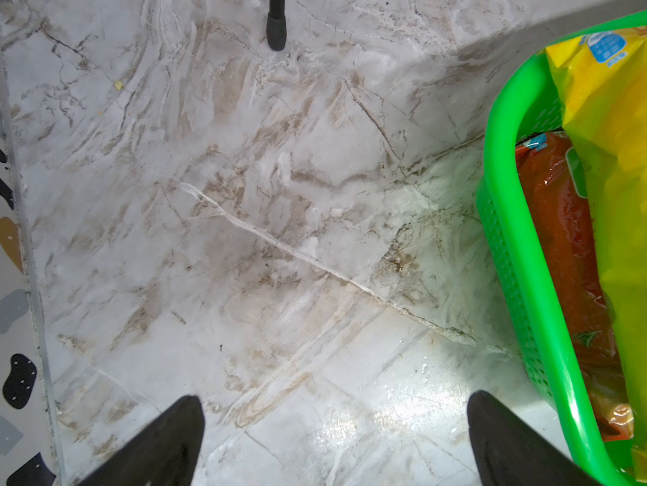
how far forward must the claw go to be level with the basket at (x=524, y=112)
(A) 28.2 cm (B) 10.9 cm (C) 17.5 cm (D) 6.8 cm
B

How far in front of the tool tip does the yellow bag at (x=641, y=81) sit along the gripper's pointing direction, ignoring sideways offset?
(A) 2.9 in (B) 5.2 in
A

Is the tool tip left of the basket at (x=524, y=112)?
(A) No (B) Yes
B

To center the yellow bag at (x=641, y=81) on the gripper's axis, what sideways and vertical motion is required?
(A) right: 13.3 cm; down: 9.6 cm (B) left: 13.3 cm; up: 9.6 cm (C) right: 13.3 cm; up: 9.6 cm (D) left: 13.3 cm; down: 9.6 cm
C

